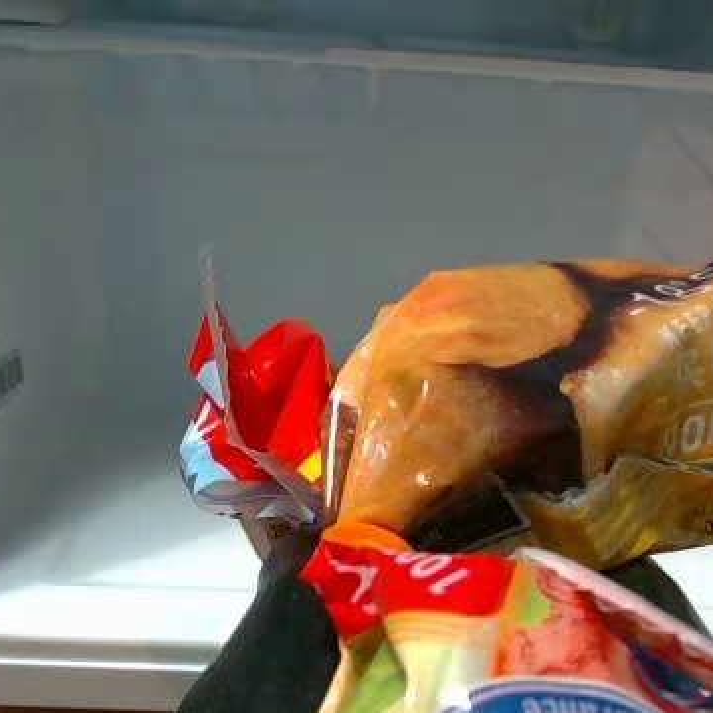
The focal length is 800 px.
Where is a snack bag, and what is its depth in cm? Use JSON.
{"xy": [597, 410], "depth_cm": 6.9}
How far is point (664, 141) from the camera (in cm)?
37.4
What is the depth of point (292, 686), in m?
0.06
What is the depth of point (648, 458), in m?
0.07
